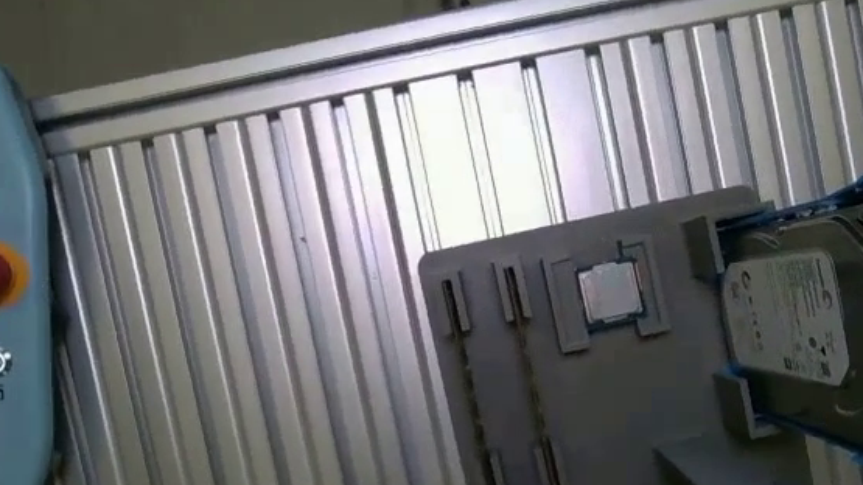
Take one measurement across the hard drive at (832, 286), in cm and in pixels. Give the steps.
Actual span ≈ 10.4 cm
Endpoints: (824, 201), (848, 443)
Span in the image = √((848 − 824)² + (443 − 201)²) = 243 px
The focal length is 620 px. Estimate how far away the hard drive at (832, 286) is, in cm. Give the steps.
Distance = focal length × actual span ÷ span in the image = 620 × 10.4 ÷ 243 = 26.5 cm
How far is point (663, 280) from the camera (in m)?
0.365
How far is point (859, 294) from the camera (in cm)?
23.3
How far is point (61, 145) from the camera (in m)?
0.372
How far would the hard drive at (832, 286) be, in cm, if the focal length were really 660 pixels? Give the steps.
Distance = focal length × actual span ÷ span in the image = 660 × 10.4 ÷ 243 = 28.2 cm
